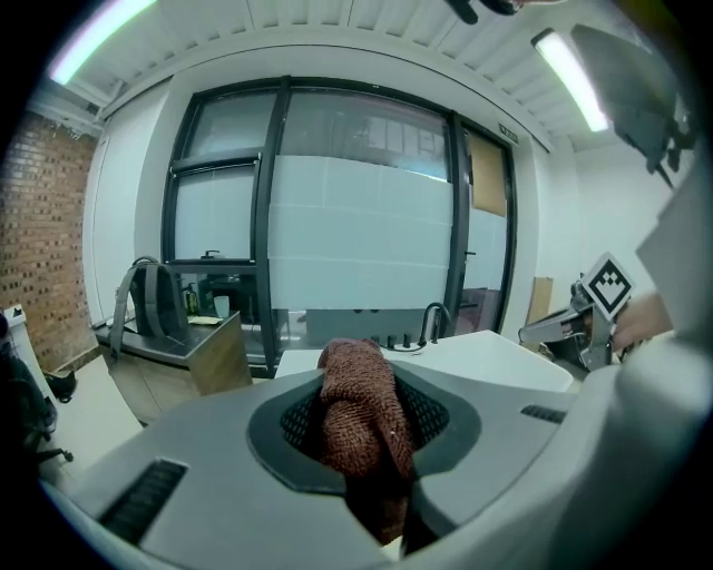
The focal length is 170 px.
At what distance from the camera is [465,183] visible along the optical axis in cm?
122.5

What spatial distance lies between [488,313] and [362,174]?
1887mm

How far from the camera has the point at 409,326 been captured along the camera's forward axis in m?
1.429

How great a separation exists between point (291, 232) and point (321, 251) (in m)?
0.251

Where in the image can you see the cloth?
(359,418)

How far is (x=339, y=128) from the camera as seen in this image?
1.024 meters

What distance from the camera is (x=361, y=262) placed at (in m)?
1.236

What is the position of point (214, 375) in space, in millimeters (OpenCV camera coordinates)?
(-562, 352, 494)

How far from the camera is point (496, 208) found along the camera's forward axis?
137.0 cm

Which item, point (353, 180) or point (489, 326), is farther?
point (489, 326)

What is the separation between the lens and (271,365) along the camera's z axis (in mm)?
1186

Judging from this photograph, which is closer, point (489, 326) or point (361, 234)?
point (361, 234)

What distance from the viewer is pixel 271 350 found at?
1.163m

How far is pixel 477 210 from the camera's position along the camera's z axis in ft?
4.393

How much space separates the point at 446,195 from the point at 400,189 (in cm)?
43.6

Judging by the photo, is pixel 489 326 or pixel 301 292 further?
pixel 489 326

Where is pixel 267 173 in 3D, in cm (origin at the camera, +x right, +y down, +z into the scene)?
(-61.0, -76.1, 93.6)

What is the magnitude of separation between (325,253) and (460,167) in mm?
1405
